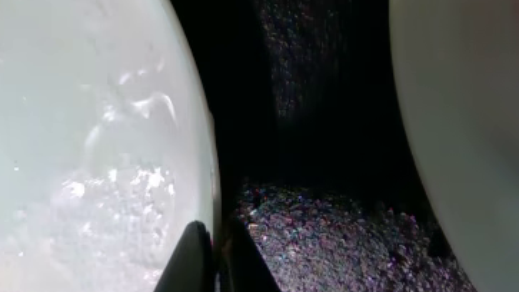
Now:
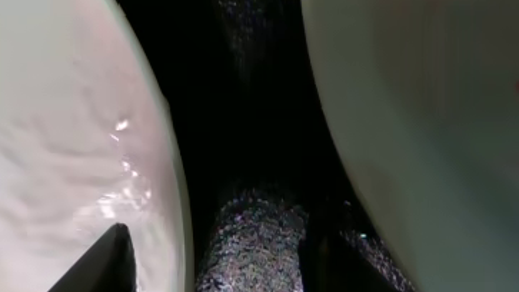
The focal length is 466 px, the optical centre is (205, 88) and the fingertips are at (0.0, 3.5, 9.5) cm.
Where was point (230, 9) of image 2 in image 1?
[306, 23]
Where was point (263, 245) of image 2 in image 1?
[325, 256]
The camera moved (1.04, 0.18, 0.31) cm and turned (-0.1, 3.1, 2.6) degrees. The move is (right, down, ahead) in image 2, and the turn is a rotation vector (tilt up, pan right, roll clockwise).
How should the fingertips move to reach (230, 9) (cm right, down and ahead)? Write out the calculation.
Match in image 1: (306, 23)
Lens distortion: small
Without the rotation = (306, 23) rotated by (0.1, -3.1, -2.6) degrees = (277, 19)
Disparity in x = 277 − 230 = 47 px
Pixels from centre = 277 − 205 = 72 px
Depth = (focal length × move right − pixels from centre × move ahead) / disparity = (466 × 1.04 − 72 × 0.31) / 47 = (484.64 − 22.32) / 47 = 462.32 / 47 = 9.8 cm
Right of the camera = (x − centre x) × depth / focal length = (230 − 205) × 9.8 / 466 = 0.5 cm
Down from the camera = (y − centre y) × depth / focal length = (9 − 88) × 9.8 / 466 = -1.7 cm
Offset = (right, down, depth) − fingertips = (0.5, -1.7, 9.8) − (0.0, 3.5, 9.5) = (0.5, -5.2, 0.3) cm
Between the fingers? no
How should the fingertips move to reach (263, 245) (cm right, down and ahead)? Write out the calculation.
Match in image 1: (325, 256)
Lens distortion: small
Without the rotation = (325, 256) rotated by (0.1, -3.1, -2.6) degrees = (306, 248)
Disparity in x = 306 − 263 = 43 px
Pixels from centre = 306 − 205 = 101 px
Depth = (focal length × move right − pixels from centre × move ahead) / disparity = (466 × 1.04 − 101 × 0.31) / 43 = (484.64 − 31.31) / 43 = 453.33 / 43 = 10.5 cm
Right of the camera = (x − centre x) × depth / focal length = (263 − 205) × 10.5 / 466 = 1.3 cm
Down from the camera = (y − centre y) × depth / focal length = (245 − 88) × 10.5 / 466 = 3.5 cm
Offset = (right, down, depth) − fingertips = (1.3, 3.5, 10.5) − (0.0, 3.5, 9.5) = (1.3, 0.0, 1.0) cm
Between the fingers? maybe
